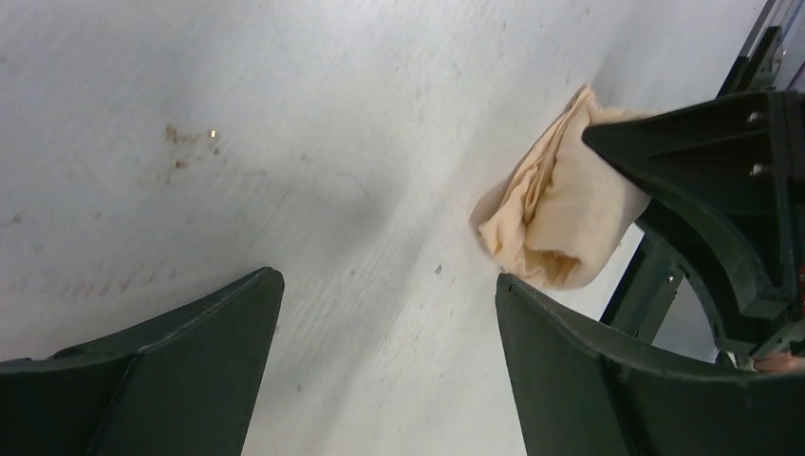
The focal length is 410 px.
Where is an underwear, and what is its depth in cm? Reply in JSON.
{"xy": [560, 219], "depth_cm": 20.2}
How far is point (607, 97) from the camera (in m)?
0.264
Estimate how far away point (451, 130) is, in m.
0.188
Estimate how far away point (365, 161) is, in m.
0.164
